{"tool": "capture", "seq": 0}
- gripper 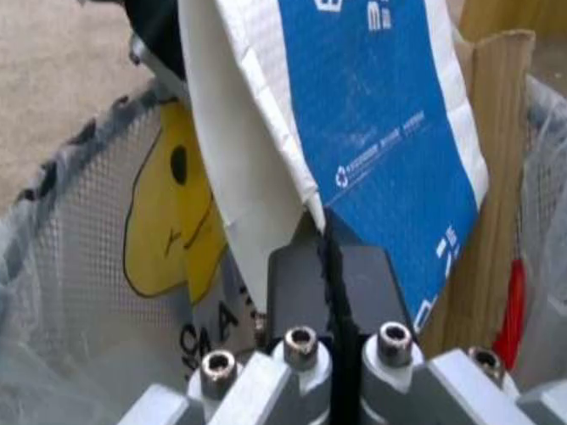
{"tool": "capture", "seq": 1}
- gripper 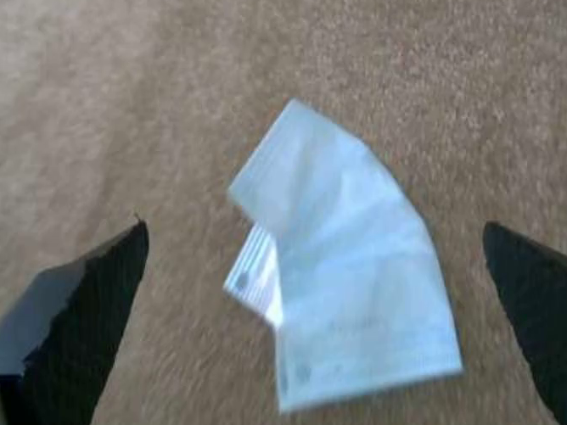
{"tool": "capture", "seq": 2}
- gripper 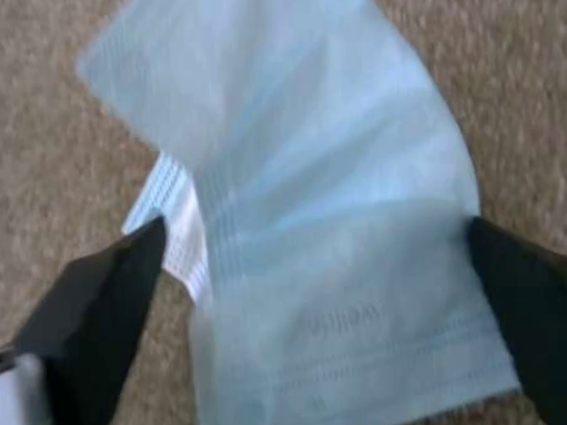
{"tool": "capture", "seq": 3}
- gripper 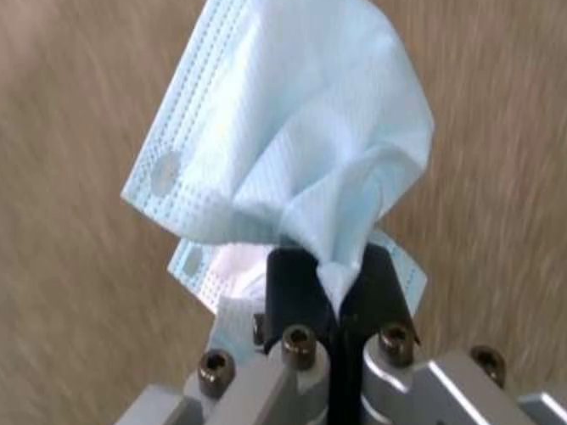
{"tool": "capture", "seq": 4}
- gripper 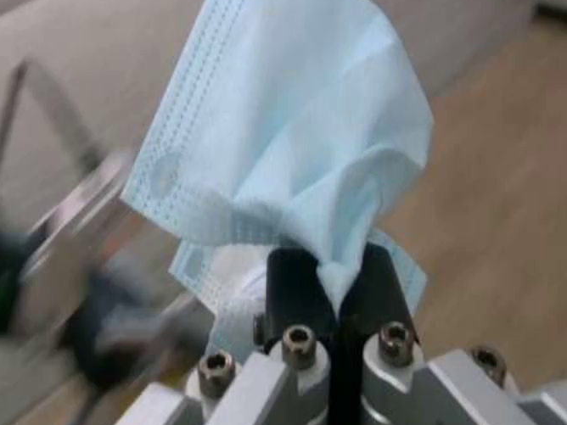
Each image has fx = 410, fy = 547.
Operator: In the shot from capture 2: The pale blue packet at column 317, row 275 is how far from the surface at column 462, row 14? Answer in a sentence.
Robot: From the surface at column 462, row 14 to the pale blue packet at column 317, row 275 it is 3.2 inches.
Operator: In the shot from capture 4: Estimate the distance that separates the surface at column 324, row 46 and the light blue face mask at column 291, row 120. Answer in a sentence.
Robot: Measured point to point, the surface at column 324, row 46 and the light blue face mask at column 291, row 120 are 0.8 inches apart.
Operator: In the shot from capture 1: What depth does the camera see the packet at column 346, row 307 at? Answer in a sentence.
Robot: The packet at column 346, row 307 appears at a camera distance of 8.3 inches.
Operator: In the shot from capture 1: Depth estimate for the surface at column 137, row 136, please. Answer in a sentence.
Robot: The surface at column 137, row 136 has a depth from the camera of 11.5 inches.
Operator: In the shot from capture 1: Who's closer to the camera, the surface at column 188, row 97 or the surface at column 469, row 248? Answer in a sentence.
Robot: In the comparison between the surface at column 188, row 97 and the surface at column 469, row 248, the closer to the camera is the surface at column 469, row 248.
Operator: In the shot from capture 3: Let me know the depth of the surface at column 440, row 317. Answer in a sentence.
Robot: The surface at column 440, row 317 appears at a camera distance of 6.7 inches.
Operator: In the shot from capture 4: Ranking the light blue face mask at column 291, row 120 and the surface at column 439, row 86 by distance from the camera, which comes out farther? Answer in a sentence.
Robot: Comparing the light blue face mask at column 291, row 120 with the surface at column 439, row 86, the object at greater depth is the surface at column 439, row 86.
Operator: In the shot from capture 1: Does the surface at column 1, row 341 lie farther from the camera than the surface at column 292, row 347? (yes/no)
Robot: No.
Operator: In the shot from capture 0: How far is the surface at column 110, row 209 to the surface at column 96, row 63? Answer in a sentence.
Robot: In the real scene, the surface at column 110, row 209 and the surface at column 96, row 63 are separated by 31.7 inches, point to point.
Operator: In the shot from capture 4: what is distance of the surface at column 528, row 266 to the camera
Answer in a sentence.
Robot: From the lens, the surface at column 528, row 266 is about 23.6 inches away.
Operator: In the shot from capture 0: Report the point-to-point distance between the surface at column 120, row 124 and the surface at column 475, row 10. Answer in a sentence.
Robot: As the crow flies, the surface at column 120, row 124 to the surface at column 475, row 10 is 36.9 inches.
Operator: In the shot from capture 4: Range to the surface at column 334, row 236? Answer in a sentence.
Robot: The estimated depth of the surface at column 334, row 236 from the camera is 5.0 inches.
